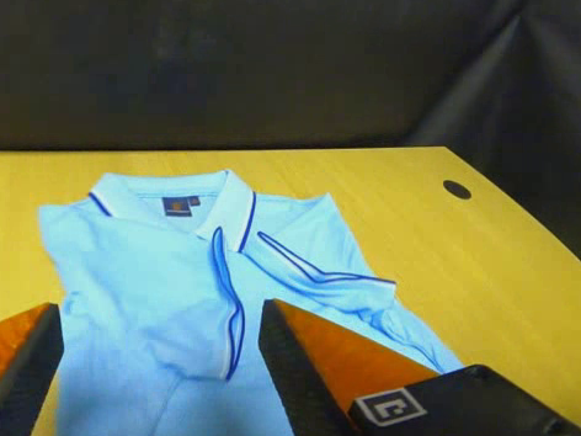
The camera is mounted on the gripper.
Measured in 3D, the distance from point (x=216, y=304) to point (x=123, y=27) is 29.7 centimeters.
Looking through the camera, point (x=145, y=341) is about 23.4 centimeters away.
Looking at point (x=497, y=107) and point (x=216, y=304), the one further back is point (x=497, y=107).
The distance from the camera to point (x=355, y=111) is 54.7 centimeters.
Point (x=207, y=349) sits 24.7 centimeters from the camera.
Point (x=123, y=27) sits 30.8 centimeters from the camera.
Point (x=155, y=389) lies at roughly 21.1 centimeters from the camera.
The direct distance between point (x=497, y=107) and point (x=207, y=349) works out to 79.3 centimeters.
